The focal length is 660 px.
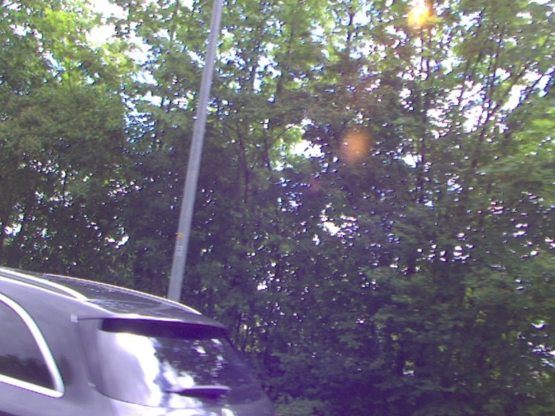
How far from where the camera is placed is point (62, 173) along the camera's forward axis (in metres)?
9.07

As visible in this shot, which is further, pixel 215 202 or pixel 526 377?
pixel 215 202

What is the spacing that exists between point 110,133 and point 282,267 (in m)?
3.34

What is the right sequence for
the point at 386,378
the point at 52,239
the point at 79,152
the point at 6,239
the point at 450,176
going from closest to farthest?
1. the point at 386,378
2. the point at 450,176
3. the point at 79,152
4. the point at 52,239
5. the point at 6,239

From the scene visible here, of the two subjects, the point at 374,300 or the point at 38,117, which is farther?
the point at 38,117

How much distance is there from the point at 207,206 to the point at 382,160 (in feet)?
8.36

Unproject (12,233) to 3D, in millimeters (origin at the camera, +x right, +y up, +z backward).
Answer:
(-4867, -448, -11947)

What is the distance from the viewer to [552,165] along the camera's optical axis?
6.54 m

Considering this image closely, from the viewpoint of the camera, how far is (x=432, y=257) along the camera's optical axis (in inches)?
295

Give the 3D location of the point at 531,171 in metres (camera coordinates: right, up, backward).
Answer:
(2.30, 0.30, -6.13)

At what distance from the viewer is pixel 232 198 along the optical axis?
8686mm

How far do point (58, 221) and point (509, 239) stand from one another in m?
6.48

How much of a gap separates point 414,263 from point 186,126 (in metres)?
3.00

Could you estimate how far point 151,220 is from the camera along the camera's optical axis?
856 cm

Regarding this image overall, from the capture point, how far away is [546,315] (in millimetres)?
6347

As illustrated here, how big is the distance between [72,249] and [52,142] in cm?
174

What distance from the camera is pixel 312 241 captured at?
26.2ft

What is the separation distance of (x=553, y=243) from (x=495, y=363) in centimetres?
146

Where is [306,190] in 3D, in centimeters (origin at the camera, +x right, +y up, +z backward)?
(33, 18, -770)

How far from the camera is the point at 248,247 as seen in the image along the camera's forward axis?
9543 millimetres

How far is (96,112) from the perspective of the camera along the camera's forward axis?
333 inches

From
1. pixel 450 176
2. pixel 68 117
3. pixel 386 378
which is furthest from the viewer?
pixel 68 117

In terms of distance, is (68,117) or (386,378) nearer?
(386,378)
